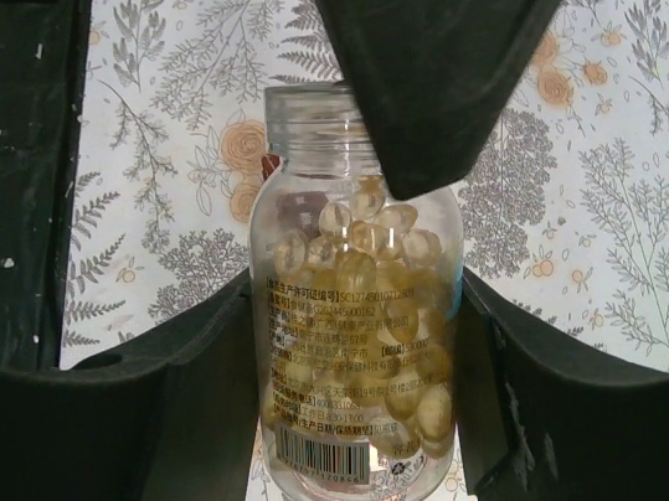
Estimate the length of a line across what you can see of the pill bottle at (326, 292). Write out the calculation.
Physical size ~ 4.7 cm
Endpoints: (252, 292), (459, 292)
Size in pixels = 459 - 252 = 207 px
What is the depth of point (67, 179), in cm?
32.4
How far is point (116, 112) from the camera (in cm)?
33.5
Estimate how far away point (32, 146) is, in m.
0.33
